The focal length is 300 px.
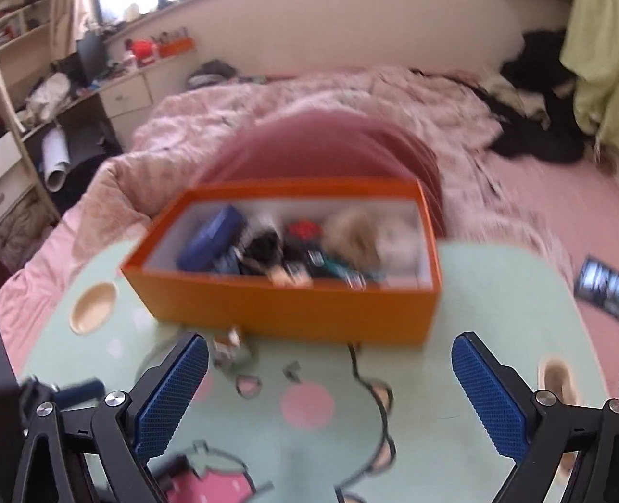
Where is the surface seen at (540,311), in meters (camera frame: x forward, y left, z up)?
(0.200, -0.203, -0.055)

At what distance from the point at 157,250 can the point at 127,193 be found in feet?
1.188

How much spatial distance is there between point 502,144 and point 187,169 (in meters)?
0.805

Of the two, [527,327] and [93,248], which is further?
[93,248]

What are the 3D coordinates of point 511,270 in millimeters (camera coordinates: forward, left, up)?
(241, -197, -20)

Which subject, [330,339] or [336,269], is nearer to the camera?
[330,339]

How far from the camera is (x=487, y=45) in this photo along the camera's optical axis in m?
0.878

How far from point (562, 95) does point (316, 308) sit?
1195mm

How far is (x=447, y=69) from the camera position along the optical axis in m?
1.035

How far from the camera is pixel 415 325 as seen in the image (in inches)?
7.22

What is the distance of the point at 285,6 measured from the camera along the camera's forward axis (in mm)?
1007

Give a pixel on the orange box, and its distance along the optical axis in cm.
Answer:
(291,303), 18.5 cm

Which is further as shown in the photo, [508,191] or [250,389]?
[508,191]

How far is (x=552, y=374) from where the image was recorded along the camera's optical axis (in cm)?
15.9

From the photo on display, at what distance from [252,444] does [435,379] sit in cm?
13.4

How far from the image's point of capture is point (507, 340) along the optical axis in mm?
190

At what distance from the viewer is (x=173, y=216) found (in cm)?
27.8

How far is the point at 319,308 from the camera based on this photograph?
0.184 meters

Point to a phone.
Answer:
(611,291)
